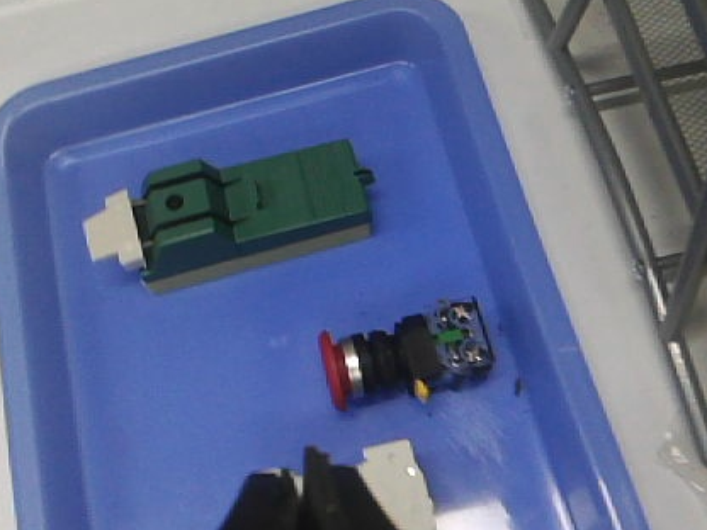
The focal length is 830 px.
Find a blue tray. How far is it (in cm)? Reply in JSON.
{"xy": [147, 400], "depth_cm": 41.2}
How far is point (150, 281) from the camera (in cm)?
41.4
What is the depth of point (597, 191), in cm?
42.3
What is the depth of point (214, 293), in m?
0.426
